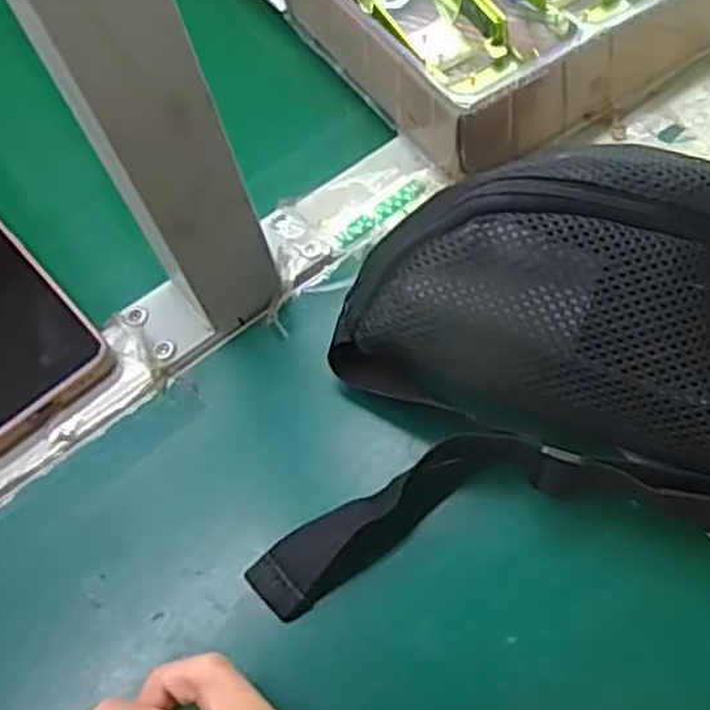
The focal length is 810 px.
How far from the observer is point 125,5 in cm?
24.1

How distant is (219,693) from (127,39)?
21.0 centimetres

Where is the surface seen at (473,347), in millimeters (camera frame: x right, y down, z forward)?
(48, -4, 319)

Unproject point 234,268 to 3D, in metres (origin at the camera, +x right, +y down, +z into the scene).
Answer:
(-0.050, -0.039, 0.356)

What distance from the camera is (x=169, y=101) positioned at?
0.905 feet

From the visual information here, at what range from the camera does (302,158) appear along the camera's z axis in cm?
46.3

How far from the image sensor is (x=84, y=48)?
0.799ft

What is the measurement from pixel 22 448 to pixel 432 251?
7.71 inches

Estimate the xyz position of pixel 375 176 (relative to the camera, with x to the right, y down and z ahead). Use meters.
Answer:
(0.012, -0.093, 0.416)

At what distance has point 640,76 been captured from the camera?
0.41m

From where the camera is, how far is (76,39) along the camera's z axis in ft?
0.79

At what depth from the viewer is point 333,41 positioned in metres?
0.44

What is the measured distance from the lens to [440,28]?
444 mm

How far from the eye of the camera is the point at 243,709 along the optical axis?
10.76 inches
